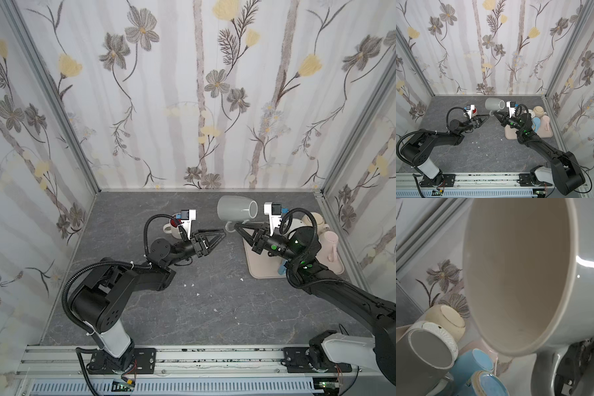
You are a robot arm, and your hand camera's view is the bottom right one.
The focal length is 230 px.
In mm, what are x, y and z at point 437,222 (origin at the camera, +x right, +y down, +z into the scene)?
(-157, -207, 764)

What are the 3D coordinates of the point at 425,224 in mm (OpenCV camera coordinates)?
(-189, -198, 772)

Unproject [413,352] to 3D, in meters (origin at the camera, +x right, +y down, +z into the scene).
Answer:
(-0.100, 0.069, 0.346)

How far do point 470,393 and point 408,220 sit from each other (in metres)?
0.532

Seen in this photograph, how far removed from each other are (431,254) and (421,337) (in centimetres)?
45.5

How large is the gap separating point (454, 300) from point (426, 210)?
0.253m

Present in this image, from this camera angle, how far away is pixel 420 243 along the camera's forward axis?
0.783 m

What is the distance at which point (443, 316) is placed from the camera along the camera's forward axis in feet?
1.728

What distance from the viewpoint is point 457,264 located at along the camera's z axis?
77.1 centimetres

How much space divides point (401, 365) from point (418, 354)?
0.074 ft

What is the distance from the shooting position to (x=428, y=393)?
15.24 inches

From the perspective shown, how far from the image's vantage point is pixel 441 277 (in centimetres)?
78.8

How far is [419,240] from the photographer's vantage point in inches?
30.75

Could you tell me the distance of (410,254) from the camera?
2.602ft

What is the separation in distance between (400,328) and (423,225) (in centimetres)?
32.5

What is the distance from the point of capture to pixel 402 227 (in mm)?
749

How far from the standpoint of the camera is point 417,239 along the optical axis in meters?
0.784

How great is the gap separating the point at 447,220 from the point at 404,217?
10.9 centimetres
